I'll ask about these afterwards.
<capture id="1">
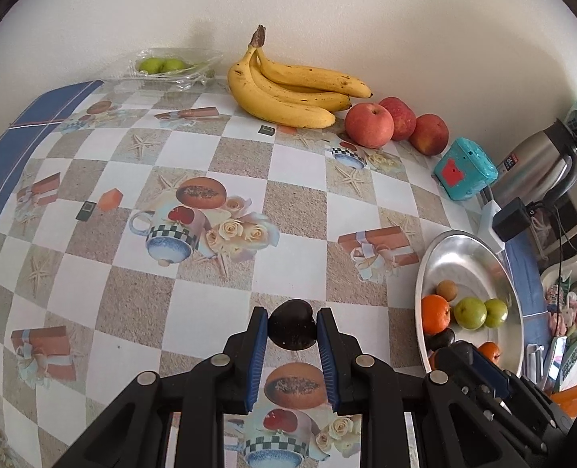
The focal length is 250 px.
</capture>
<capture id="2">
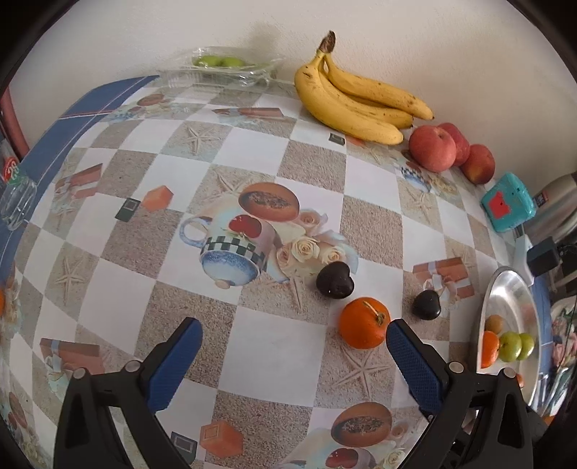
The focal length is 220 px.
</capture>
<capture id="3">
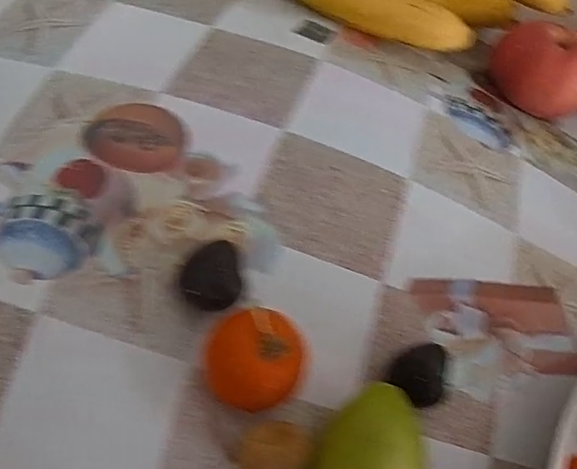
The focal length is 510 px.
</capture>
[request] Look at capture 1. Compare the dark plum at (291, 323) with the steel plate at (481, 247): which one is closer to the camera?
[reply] the dark plum
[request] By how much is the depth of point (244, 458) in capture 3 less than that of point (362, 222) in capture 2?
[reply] 4.0 cm
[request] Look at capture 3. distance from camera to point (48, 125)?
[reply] roughly 23.0 cm
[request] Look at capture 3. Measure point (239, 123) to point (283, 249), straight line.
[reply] roughly 7.2 cm
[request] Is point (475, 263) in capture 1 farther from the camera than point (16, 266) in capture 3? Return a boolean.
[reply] true
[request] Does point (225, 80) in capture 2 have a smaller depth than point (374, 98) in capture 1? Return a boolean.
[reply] true
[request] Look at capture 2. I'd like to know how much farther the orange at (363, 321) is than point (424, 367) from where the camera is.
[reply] roughly 6.3 cm
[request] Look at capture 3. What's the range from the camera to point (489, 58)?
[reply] roughly 32.4 cm
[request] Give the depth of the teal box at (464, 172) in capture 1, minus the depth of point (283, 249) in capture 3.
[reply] 8.0 cm
